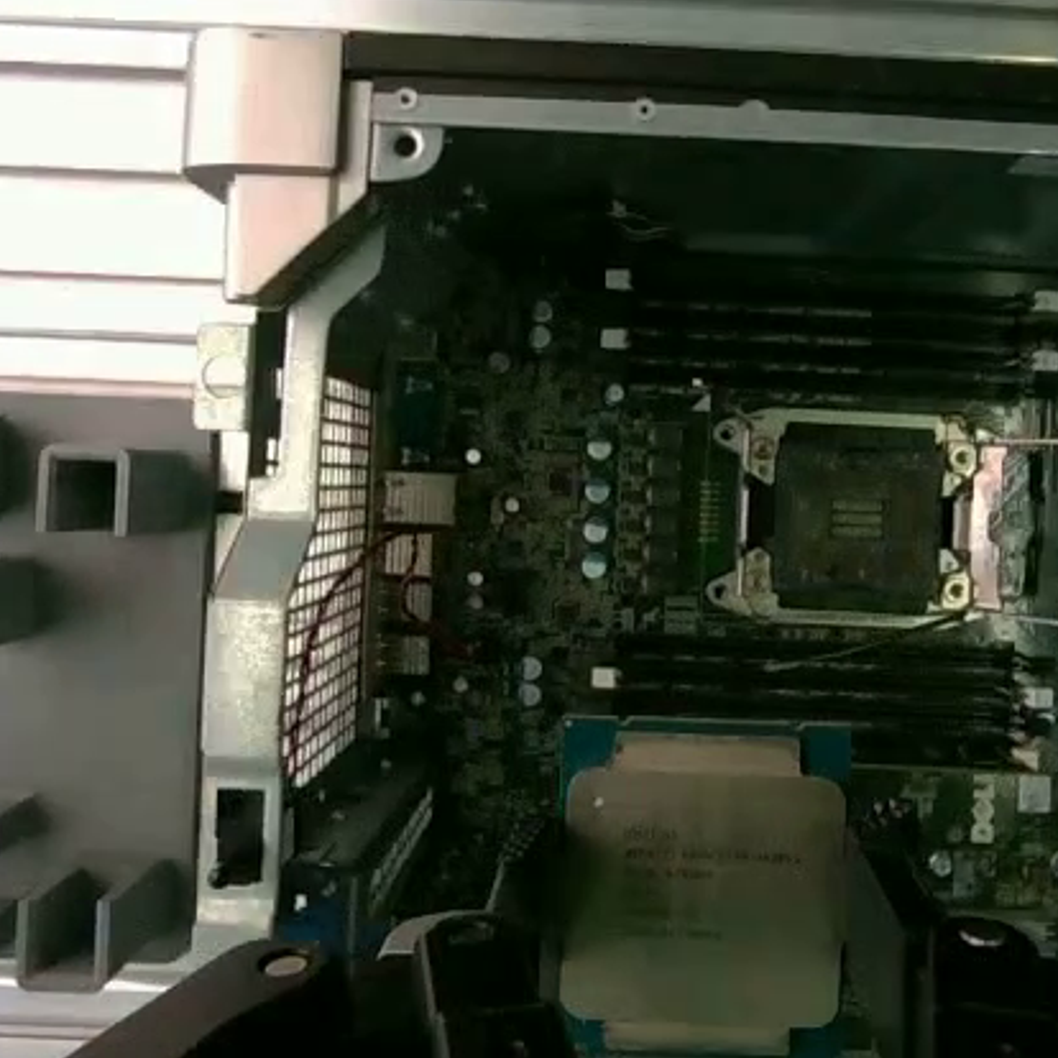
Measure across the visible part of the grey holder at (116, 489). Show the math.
Real span ≈ 5.0 cm
Edge pixels: (39, 488), (190, 493)
Span in pixels = √((190 − 39)² + (493 − 488)²) = 151 px
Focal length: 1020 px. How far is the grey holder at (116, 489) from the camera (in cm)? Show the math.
Distance from the camera = focal length × real span / span in pixels = 1020 × 5.0 / 151 = 33.8 cm
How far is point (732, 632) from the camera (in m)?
0.357
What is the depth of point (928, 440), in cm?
35.6
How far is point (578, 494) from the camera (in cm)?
35.7
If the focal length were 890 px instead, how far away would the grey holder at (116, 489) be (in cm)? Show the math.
Distance from the camera = focal length × real span / span in pixels = 890 × 5.0 / 151 = 29.5 cm
